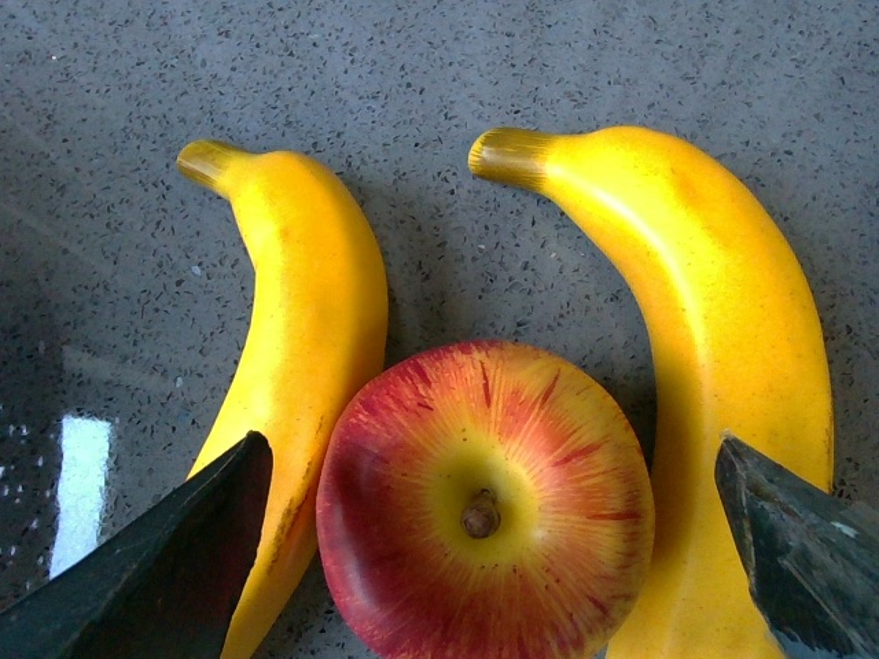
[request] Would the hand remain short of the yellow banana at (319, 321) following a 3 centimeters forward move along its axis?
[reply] Yes.
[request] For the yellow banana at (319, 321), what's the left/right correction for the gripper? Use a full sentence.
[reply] The side offset from the fingertips to the yellow banana at (319, 321) works out to 3.9 centimeters left.
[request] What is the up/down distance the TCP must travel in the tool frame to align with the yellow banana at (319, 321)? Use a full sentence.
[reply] To bring the jaws onto the yellow banana at (319, 321) vertically in the wrist view, the gripper should travel 0.3 centimeters up.
